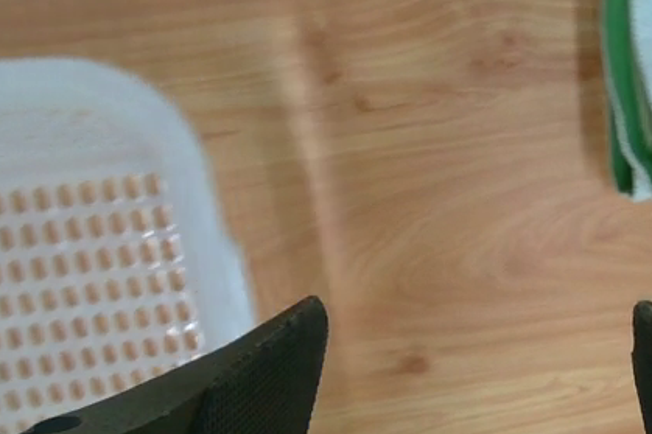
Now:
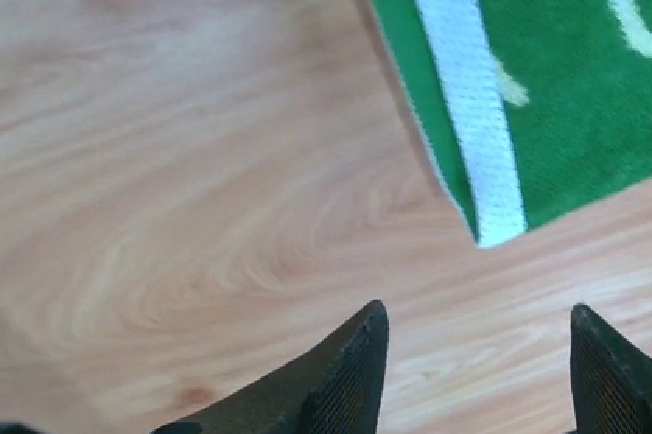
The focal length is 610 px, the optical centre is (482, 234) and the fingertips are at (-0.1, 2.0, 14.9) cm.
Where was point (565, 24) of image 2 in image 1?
out of view
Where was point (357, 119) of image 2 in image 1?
[593, 167]
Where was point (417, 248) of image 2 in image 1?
[602, 272]
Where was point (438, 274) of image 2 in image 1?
[610, 297]
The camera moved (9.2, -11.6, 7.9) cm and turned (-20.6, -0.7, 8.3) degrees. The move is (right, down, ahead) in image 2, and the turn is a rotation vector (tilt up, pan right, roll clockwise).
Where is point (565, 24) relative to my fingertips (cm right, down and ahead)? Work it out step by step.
In image 1: out of view, so can't triangulate
Depth ≈ 18.9 cm
Right of the camera = (x - centre x) × depth / focal length = (565 - 482) × 18.9 / 610 = 2.6 cm
Down from the camera = (y - centre y) × depth / focal length = (24 - 234) × 18.9 / 610 = -6.5 cm
Offset = (right, down, depth) - fingertips = (2.6, -6.5, 18.9) - (-0.1, 2.0, 14.9) = (2.7, -8.5, 4.0) cm
Between the fingers? no
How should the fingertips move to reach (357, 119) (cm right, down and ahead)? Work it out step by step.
In image 1: (593, 167)
Lens distortion: small
Without the rotation = (593, 167) rotated by (20.6, 0.7, -8.3) degrees = (585, -94)
Shift in x = 585 - 357 = 228 px
Pixels from centre = 585 - 482 = 103 px
Depth = (focal length × move right - pixels from centre × move ahead) / shift = (610 × 9.2 - 103 × 7.9) / 228 = (5612 - 813.7) / 228 = 4798.3 / 228 = 21.0 cm
Right of the camera = (x - centre x) × depth / focal length = (357 - 482) × 21.0 / 610 = -4.3 cm
Down from the camera = (y - centre y) × depth / focal length = (119 - 234) × 21.0 / 610 = -4.0 cm
Offset = (right, down, depth) - fingertips = (-4.3, -4.0, 21.0) - (-0.1, 2.0, 14.9) = (-4.2, -6.0, 6.1) cm
Between the fingers? no
